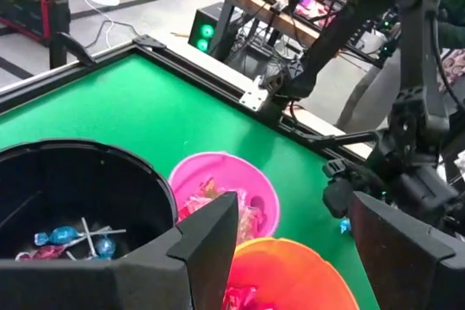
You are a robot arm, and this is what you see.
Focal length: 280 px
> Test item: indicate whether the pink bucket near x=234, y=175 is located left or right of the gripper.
Left, no doubt.
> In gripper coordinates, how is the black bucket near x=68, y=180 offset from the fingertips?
Move 24.1 centimeters left, 7.5 centimeters down and 18.7 centimeters forward.
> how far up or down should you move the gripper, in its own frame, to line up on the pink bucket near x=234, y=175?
The gripper's vertical error to the pink bucket near x=234, y=175, expressed in its own frame, is 11.1 centimeters down.
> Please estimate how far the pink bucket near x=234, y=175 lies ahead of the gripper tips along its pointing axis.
28.4 centimeters from the fingertips.
